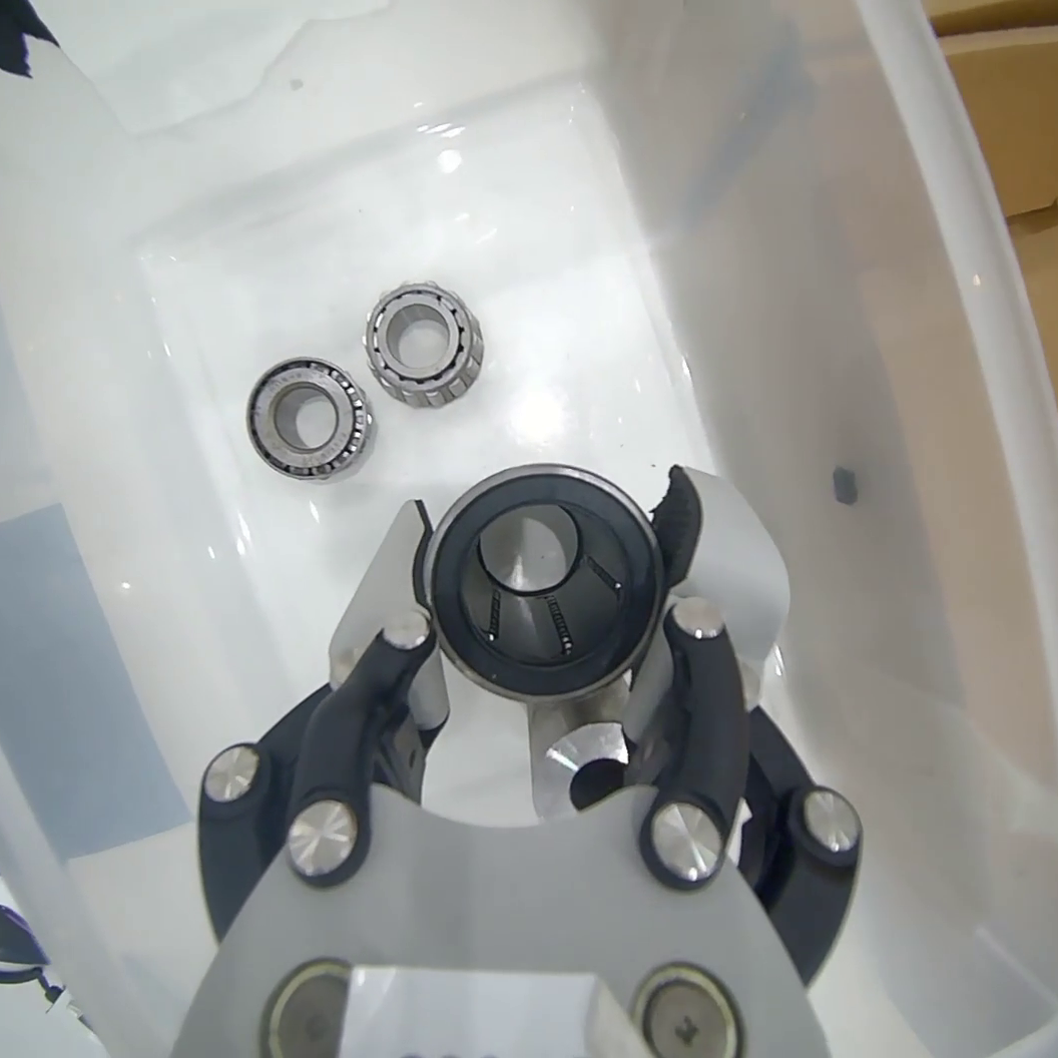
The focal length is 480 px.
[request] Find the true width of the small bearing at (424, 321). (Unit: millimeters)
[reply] 35 mm
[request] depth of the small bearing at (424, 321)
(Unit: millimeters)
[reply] 158 mm
